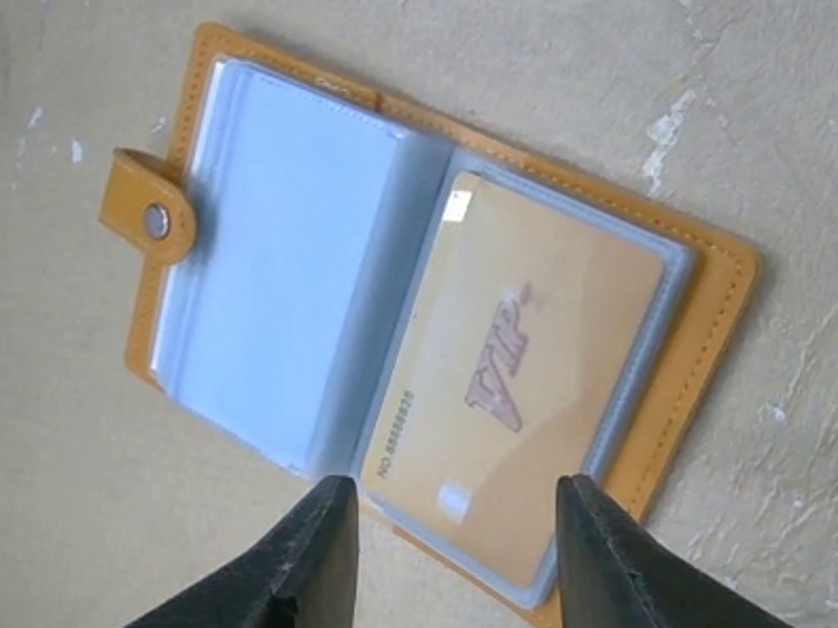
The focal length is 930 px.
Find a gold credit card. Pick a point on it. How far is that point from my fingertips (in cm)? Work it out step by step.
Where the fingertips would meet: pixel (455, 494), depth ≈ 15.0 cm
Gold credit card: pixel (537, 287), depth ≈ 20.6 cm
Ahead = object depth − fingertip depth = 20.6 − 15.0 = 5.6 cm
Right of the fingertips ≈ 1.8 cm
Down from the fingertips ≈ -4.0 cm
Distance = √(ahead² + right² + down²) = √(5.6² + 1.8² + (-4.0)²) = 7.1 cm
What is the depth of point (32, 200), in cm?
30.0
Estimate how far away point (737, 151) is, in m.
0.19
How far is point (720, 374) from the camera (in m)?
0.20
